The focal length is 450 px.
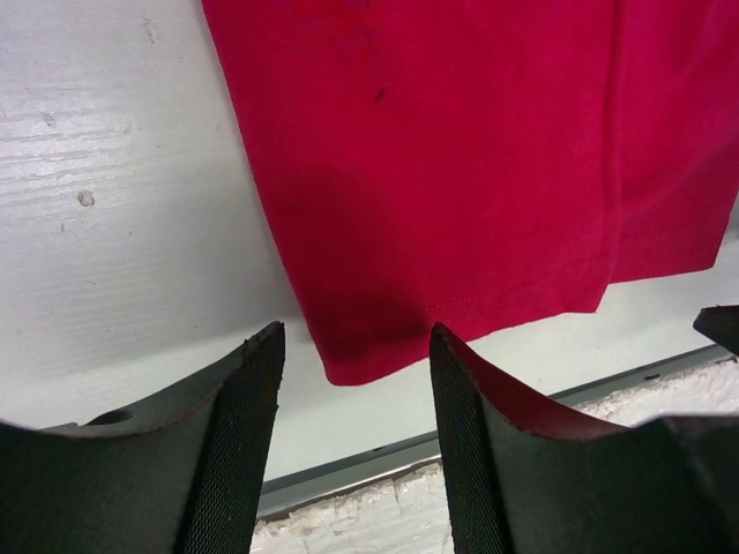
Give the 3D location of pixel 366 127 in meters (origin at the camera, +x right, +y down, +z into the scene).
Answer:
(-0.003, -0.045, 0.133)

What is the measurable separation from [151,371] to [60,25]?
106 millimetres

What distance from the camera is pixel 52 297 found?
0.132 meters

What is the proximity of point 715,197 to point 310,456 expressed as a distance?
8.28 inches

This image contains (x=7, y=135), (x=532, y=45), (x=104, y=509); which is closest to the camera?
(x=104, y=509)

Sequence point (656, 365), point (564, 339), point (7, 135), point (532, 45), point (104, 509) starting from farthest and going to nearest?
point (656, 365), point (564, 339), point (532, 45), point (7, 135), point (104, 509)

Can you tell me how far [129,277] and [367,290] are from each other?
7.6 centimetres

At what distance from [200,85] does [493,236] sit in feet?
0.353

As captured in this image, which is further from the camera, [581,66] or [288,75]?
[581,66]

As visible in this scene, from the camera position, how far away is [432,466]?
0.232 metres

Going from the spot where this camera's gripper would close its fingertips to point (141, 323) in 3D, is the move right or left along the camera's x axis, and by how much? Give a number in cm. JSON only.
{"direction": "left", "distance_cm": 6.9}

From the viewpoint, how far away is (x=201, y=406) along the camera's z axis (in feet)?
0.270

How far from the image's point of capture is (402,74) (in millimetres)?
127

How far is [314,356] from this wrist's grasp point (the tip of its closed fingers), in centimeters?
3.4

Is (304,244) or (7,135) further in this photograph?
(304,244)

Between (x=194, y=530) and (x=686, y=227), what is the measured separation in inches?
8.25

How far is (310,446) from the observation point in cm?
20.5

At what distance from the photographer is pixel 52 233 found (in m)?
0.123

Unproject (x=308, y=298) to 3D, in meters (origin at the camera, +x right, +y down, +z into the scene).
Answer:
(-0.023, 0.006, 0.155)

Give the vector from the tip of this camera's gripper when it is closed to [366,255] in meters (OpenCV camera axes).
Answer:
(0.005, -0.033, 0.005)

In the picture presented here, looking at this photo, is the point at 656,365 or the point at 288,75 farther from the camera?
the point at 656,365

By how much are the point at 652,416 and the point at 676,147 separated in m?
0.184

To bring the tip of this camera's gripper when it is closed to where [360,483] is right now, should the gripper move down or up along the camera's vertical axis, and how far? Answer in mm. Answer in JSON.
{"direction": "down", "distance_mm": 76}

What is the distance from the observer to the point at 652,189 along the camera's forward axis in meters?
0.175

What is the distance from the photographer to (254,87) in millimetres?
117

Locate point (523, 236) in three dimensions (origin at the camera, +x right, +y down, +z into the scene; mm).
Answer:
(55, -17, 169)

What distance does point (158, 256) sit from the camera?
0.136 metres
